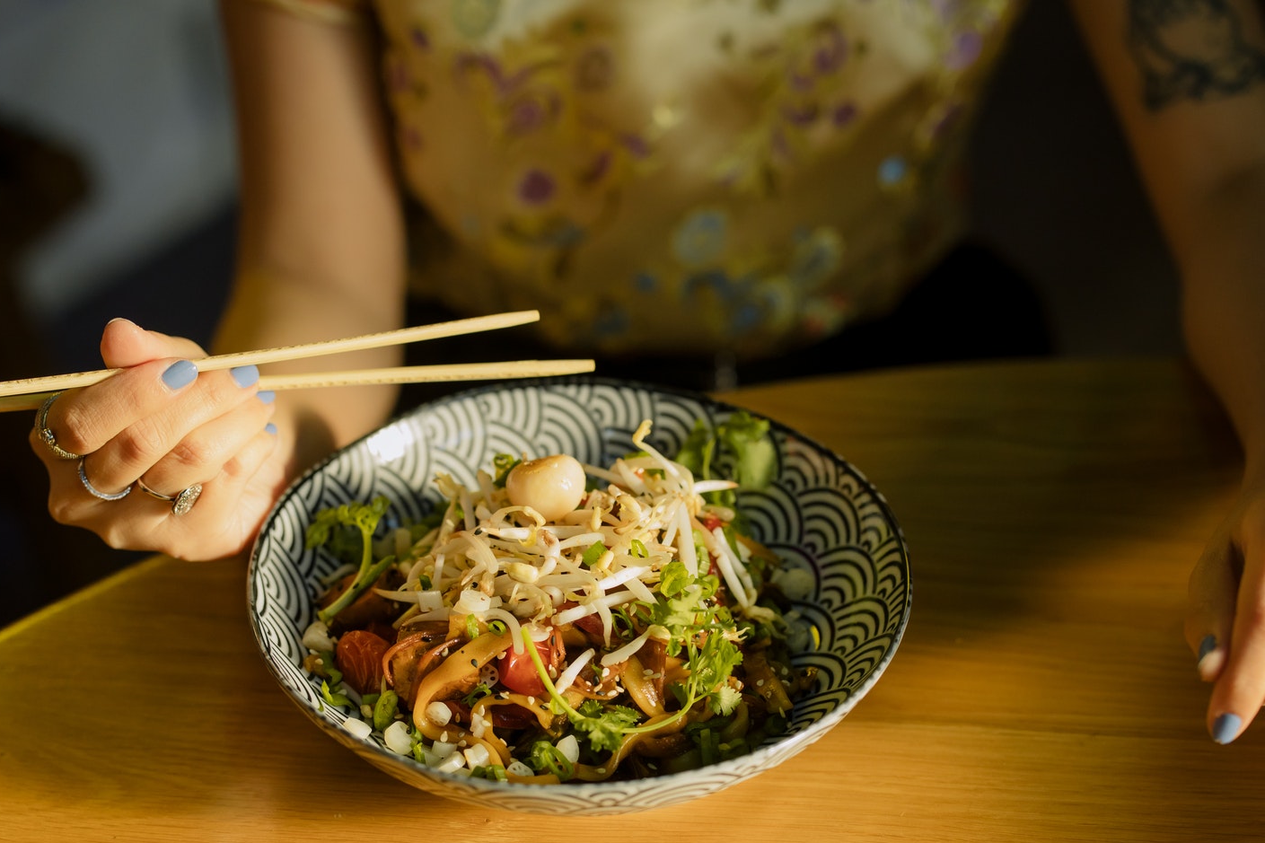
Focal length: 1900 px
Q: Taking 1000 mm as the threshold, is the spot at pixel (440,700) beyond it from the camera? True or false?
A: False
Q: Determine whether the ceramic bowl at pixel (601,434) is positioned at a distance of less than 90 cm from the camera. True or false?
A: True
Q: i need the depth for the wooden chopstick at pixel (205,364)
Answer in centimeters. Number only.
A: 57.8
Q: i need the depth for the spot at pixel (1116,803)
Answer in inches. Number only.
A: 22.1
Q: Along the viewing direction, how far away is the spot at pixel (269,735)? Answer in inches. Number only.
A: 23.5
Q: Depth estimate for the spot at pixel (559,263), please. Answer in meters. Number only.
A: 0.828
